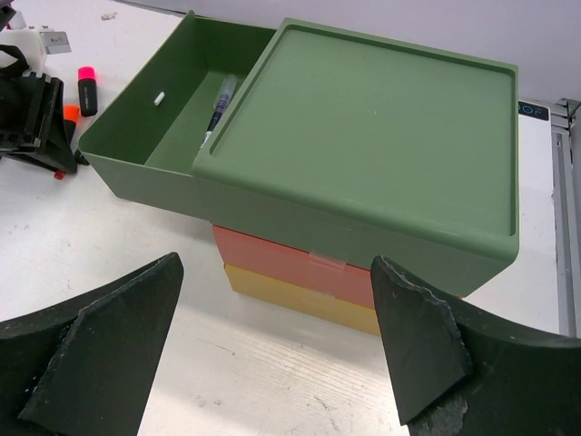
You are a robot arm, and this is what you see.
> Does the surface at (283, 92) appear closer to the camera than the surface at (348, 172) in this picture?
no
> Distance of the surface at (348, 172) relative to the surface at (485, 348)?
Looks like 170 mm.
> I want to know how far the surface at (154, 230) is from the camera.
Close to 449 mm.
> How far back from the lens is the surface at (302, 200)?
I'd estimate 217 mm.
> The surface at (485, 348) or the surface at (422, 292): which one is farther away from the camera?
It's the surface at (422, 292).
